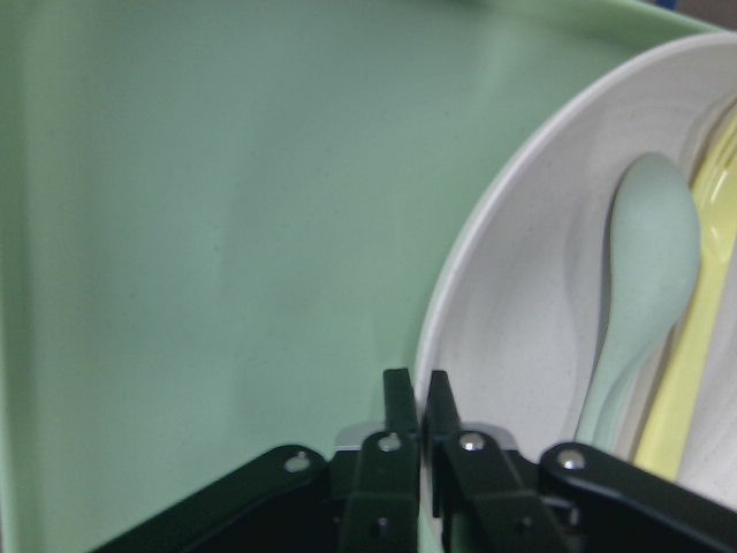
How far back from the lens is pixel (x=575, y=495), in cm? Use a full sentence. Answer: The camera sees pixel (x=575, y=495) at a depth of 10.0 cm.
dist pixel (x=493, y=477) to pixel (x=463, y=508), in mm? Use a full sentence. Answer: The distance of pixel (x=493, y=477) from pixel (x=463, y=508) is about 8 mm.
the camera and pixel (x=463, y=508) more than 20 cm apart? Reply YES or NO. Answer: NO
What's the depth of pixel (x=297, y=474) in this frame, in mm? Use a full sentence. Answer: From where the picture was taken, pixel (x=297, y=474) is about 104 mm away.
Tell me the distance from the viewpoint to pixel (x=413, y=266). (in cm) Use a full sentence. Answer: Along the camera's viewing axis, pixel (x=413, y=266) is 17.0 cm out.
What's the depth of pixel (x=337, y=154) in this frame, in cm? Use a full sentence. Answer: Pixel (x=337, y=154) is at a depth of 15.1 cm.
